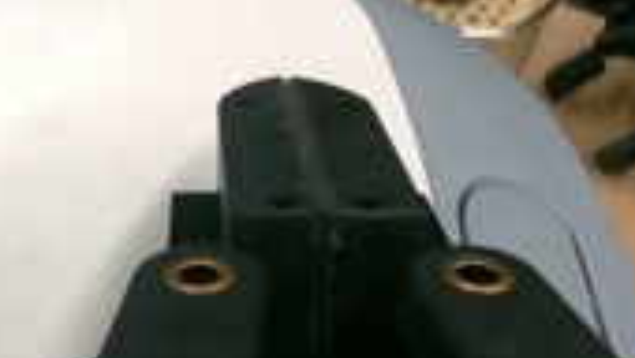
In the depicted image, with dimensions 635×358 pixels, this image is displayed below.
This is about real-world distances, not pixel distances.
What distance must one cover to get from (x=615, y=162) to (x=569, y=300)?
0.412m

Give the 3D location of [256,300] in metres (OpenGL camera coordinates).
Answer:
(-0.006, -0.011, -0.073)

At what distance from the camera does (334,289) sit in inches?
3.39

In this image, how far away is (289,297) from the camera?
86mm

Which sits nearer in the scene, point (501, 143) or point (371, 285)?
point (371, 285)

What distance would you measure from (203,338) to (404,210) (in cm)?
2.8

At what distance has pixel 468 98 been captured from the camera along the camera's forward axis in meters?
0.151

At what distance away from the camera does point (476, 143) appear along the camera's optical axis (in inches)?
5.56

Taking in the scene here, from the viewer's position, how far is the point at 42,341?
91 millimetres

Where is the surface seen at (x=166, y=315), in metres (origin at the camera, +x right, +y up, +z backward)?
(-0.013, -0.012, -0.070)

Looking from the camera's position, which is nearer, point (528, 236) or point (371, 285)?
point (371, 285)

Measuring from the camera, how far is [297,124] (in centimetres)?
10.6

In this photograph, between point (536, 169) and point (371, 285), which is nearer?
point (371, 285)

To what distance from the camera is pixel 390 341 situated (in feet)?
0.291

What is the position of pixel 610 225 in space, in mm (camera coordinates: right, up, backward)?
(49, -8, -143)

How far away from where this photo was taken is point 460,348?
0.070m

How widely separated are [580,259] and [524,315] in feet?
0.207

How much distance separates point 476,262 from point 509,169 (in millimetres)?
60

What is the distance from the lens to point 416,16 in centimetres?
17.0

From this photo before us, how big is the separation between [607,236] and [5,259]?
0.317ft

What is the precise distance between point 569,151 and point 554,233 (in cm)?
2.6
